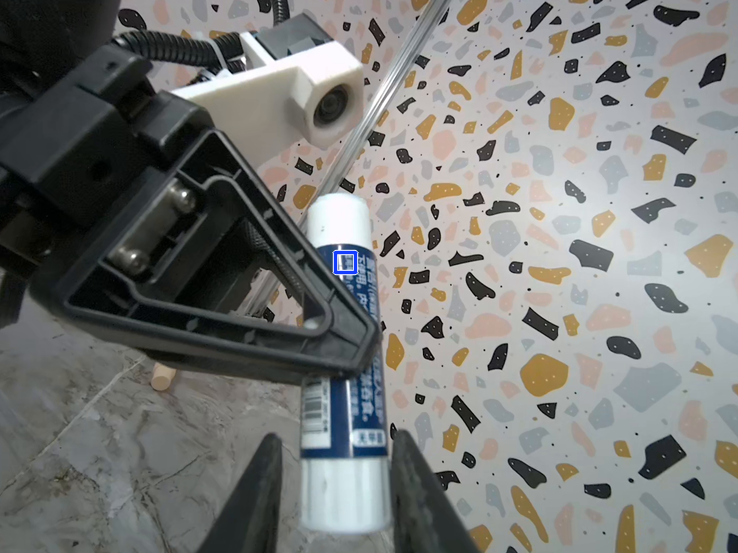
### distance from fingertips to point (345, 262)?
Around 4.9 cm, I'd say.

